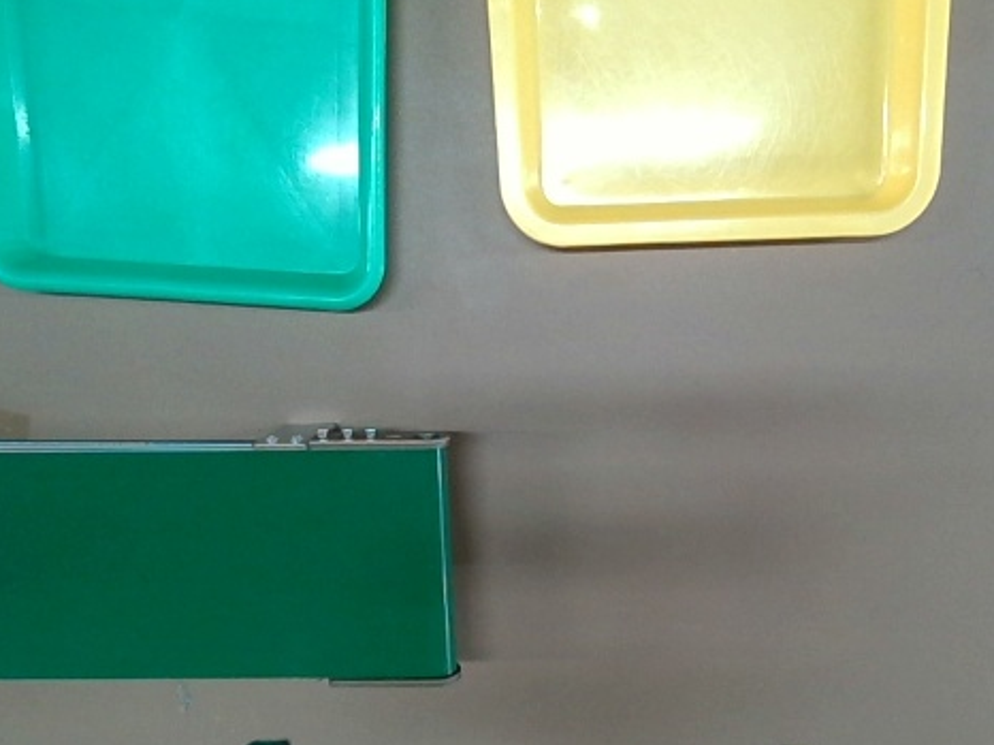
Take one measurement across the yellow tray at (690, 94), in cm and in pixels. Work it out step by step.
Actual span ≈ 26.6 cm
Edge pixels: (495, 99), (941, 99)
Apparent span = 941 - 495 = 446 px
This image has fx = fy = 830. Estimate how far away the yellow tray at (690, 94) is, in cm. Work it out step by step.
Depth = focal length × actual span / apparent span = 830 × 26.6 / 446 = 49.5 cm
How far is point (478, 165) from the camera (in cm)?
51.5
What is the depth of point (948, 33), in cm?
49.7
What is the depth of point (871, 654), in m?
0.597
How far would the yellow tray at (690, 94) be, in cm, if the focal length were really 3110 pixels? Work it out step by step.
Depth = focal length × actual span / apparent span = 3110 × 26.6 / 446 = 185.5 cm
